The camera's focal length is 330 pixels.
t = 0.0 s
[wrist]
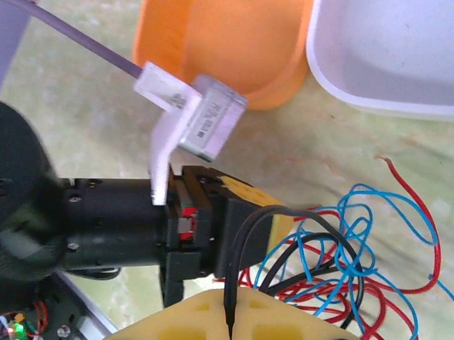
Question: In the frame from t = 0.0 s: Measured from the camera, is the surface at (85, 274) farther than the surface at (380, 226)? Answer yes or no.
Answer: no

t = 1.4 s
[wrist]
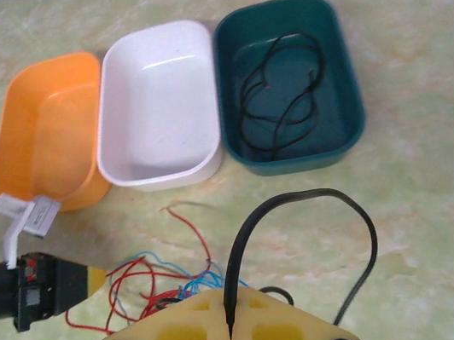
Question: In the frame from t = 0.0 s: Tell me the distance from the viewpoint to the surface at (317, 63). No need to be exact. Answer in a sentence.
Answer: The camera is 238 millimetres from the surface at (317, 63).

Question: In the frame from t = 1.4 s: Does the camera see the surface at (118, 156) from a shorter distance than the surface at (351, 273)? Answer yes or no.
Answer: no

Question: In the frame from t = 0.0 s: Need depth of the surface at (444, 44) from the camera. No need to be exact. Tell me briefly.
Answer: About 260 millimetres from the camera.

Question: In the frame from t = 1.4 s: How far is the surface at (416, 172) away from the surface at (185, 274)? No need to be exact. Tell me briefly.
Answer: Close to 305 millimetres.

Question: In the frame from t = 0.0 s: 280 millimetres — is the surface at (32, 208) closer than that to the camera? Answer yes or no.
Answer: yes

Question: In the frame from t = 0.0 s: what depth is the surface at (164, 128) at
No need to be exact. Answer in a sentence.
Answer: It's about 195 millimetres away.

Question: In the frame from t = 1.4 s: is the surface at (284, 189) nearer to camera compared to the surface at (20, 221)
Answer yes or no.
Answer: no

